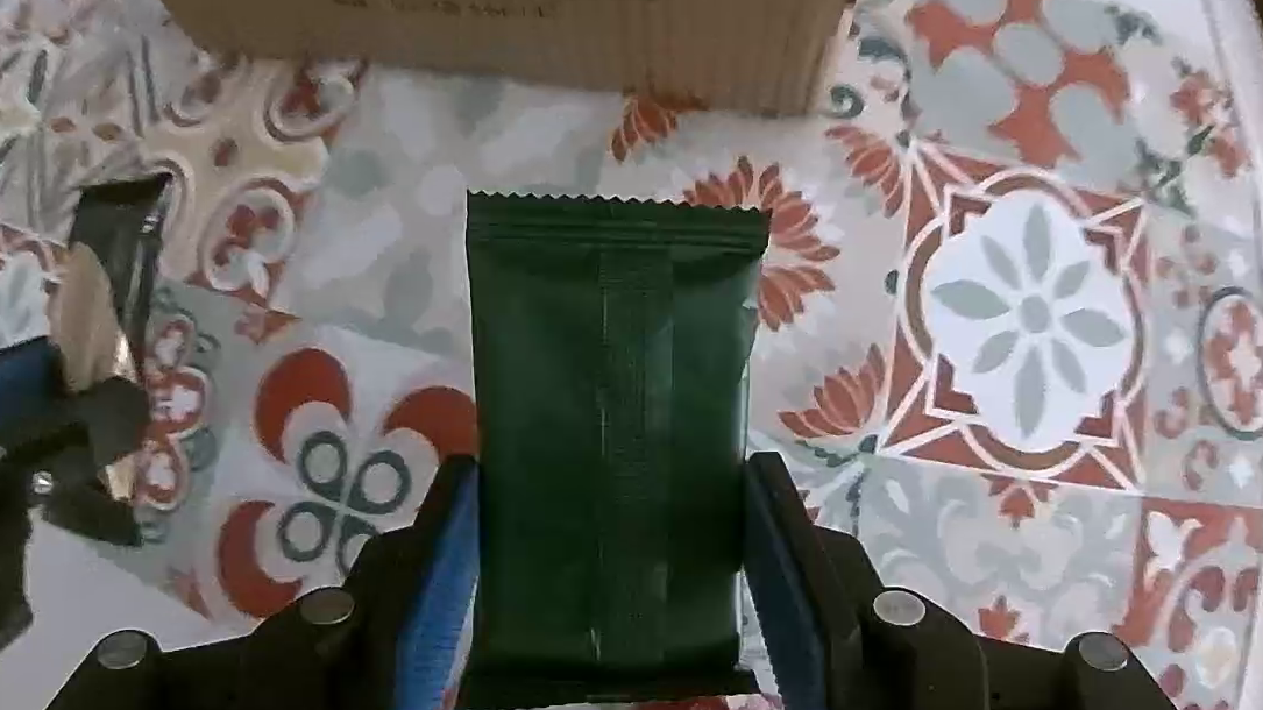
open gripper how much for the green snack packet? [cm]
approximately 4.2 cm
